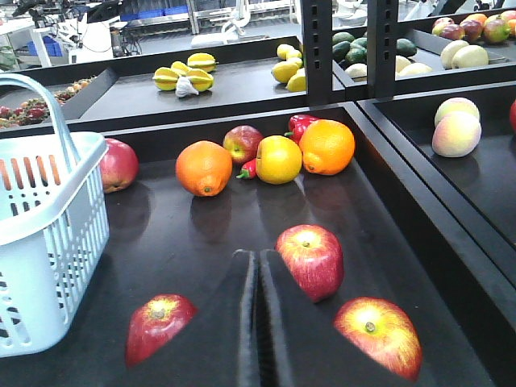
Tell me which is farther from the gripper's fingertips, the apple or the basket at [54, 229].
basket
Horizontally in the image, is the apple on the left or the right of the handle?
right
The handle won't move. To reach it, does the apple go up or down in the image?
up
